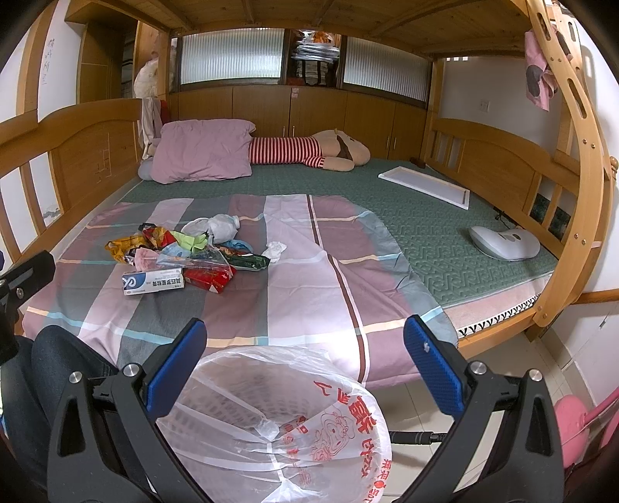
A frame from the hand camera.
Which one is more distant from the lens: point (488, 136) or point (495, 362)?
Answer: Point (488, 136).
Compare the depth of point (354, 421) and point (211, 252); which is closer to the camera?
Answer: Point (354, 421).
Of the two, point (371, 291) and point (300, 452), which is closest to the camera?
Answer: Point (300, 452).
